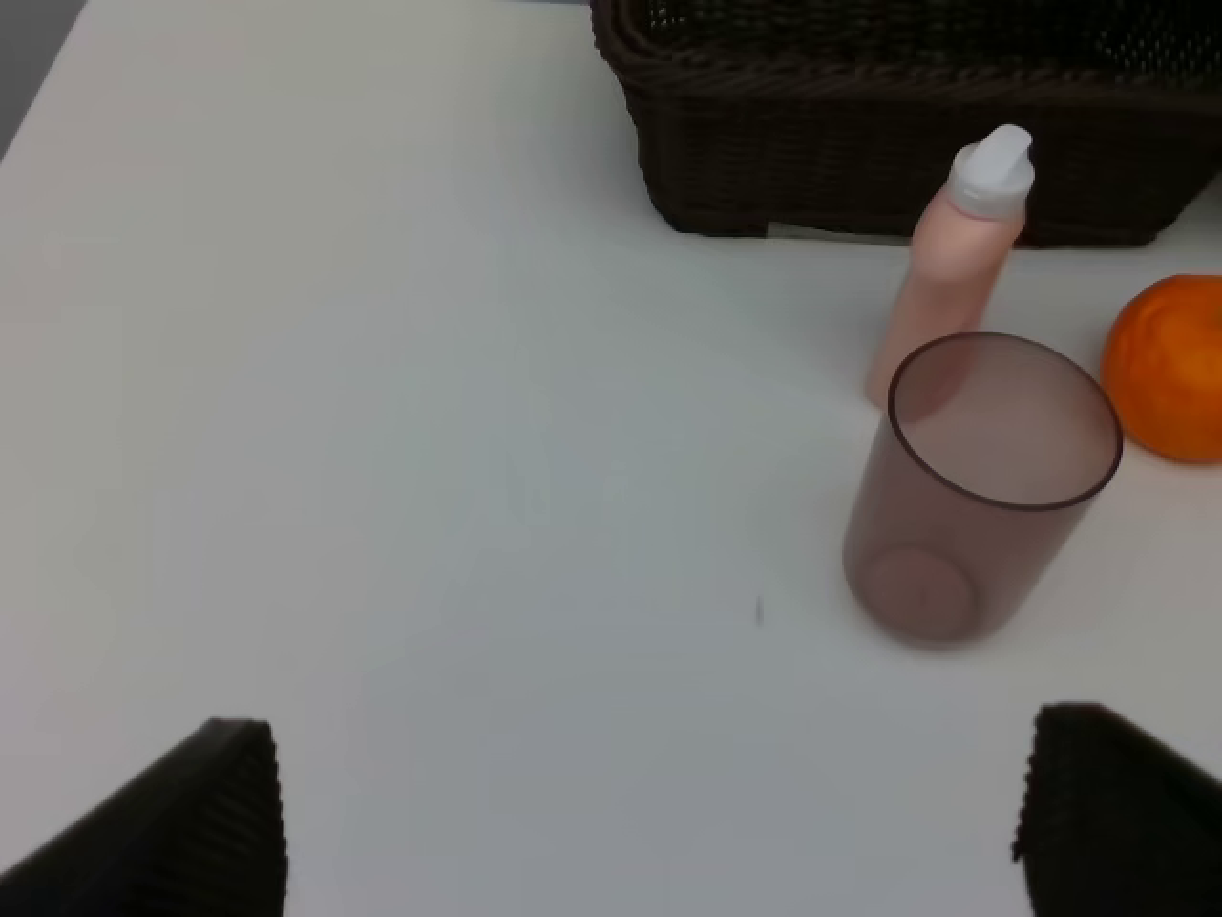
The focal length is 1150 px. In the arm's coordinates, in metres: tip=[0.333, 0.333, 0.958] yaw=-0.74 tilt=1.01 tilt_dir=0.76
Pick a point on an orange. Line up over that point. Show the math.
Orange: pixel (1169, 365)
Where the gripper would land: below the image
Offset right in the image ~ 0.226 m
Offset up in the image ~ 0.229 m
Image right, in the arm's axes = (cos(yaw), sin(yaw)) = (cos(-0.74), sin(-0.74)) = (0.738, -0.674)
Image up, in the arm's axes = (-sin(yaw), cos(yaw)) = (0.674, 0.738)
Move = offset right * image right + offset up * image up = 0.226 * (0.738, -0.674) + 0.229 * (0.674, 0.738) = (0.321, 0.017) m
Goal = tip + move = (0.333, 0.333) + (0.321, 0.017) = (0.654, 0.350) m
Length of the move = sqrt(0.321**2 + 0.017**2) = 0.321 m
Lined up already (within 0.02 m)? 0.321 >= 0.02, so no
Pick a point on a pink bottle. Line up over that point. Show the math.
Pink bottle: pixel (953, 268)
Where the gripper would land: below the image
Offset right in the image ~ 0.136 m
Offset up in the image ~ 0.243 m
Image right, in the arm's axes = (cos(yaw), sin(yaw)) = (cos(-0.74), sin(-0.74)) = (0.738, -0.674)
Image up, in the arm's axes = (-sin(yaw), cos(yaw)) = (0.674, 0.738)
Move = offset right * image right + offset up * image up = 0.136 * (0.738, -0.674) + 0.243 * (0.674, 0.738) = (0.264, 0.088) m
Goal = tip + move = (0.333, 0.333) + (0.264, 0.088) = (0.597, 0.421) m
Length of the move = sqrt(0.264**2 + 0.088**2) = 0.278 m
Lined up already (within 0.02 m)? 0.278 >= 0.02, so no
